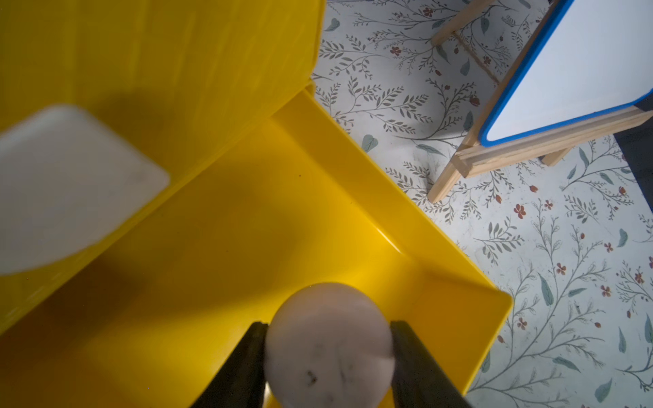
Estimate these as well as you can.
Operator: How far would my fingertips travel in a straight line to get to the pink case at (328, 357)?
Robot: Around 2.5 centimeters, I'd say.
